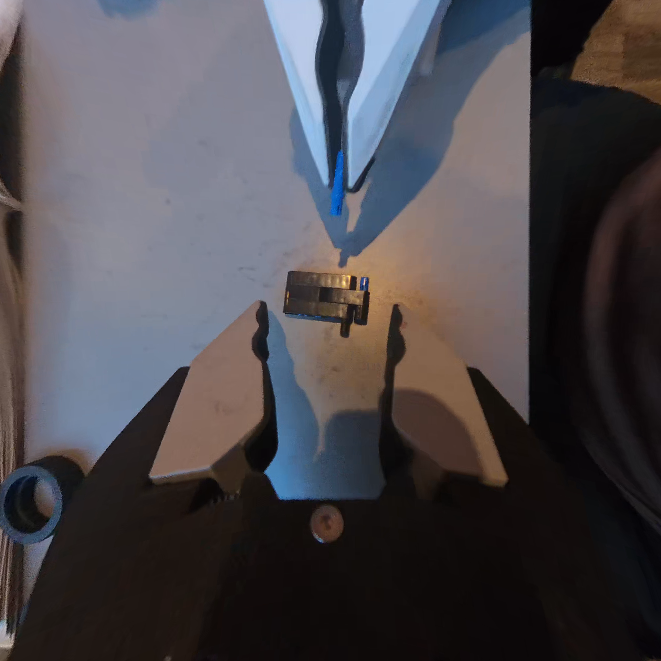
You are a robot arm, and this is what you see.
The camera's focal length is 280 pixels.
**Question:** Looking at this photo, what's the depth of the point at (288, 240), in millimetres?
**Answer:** Looking through the camera, the point at (288, 240) is about 164 mm away.

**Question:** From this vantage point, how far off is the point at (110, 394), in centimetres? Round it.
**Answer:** The point at (110, 394) has a depth from the camera of 17 cm.

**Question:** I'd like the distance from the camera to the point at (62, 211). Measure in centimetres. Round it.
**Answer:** From the lens, the point at (62, 211) is about 18 cm away.

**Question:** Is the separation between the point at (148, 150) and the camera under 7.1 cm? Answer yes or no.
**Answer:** no

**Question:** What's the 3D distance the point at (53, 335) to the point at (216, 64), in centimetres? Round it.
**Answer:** As the crow flies, the point at (53, 335) to the point at (216, 64) is 20 cm.

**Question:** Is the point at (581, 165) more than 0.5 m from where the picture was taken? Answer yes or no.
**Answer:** no

